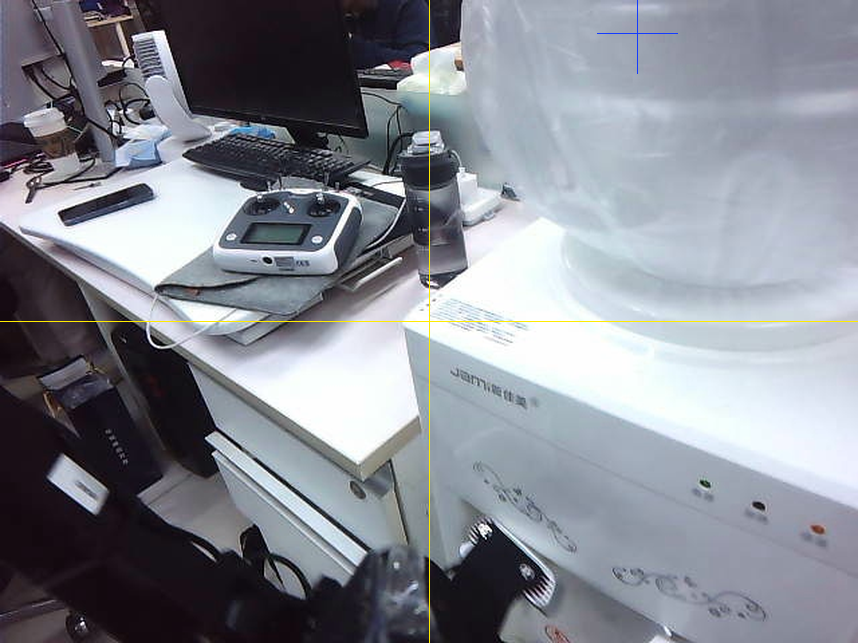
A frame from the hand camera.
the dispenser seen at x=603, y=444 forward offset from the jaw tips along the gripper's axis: 7.1 inches.
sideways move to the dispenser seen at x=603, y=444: 3.7 inches right.
